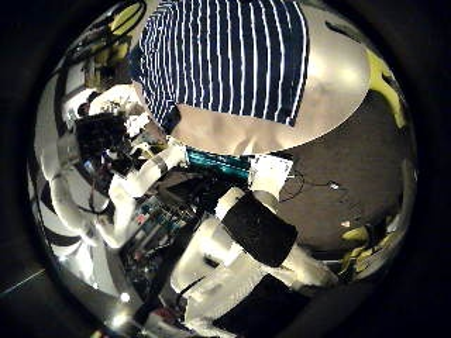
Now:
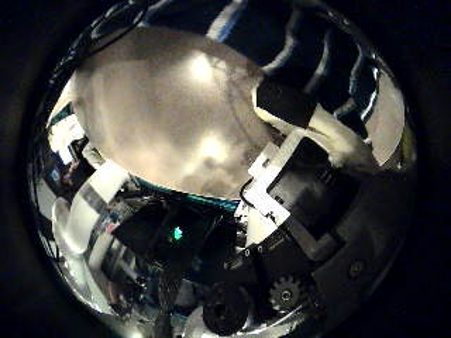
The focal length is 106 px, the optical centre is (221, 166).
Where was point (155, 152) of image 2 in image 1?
[212, 135]
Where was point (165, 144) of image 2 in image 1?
[217, 132]
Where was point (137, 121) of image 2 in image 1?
[207, 124]
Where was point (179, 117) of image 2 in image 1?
[222, 123]
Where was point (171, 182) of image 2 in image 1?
[215, 149]
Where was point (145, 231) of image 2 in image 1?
[189, 190]
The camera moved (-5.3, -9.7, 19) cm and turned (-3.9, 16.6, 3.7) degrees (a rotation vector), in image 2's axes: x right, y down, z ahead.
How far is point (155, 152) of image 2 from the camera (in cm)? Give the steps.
Match in image 1: (212, 135)
Lens distortion: too large to triangulate
Depth by eye: about 10.9 cm
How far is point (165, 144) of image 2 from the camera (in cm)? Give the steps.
Match in image 1: (217, 132)
Lens distortion: too large to triangulate
Depth by eye: about 9.8 cm
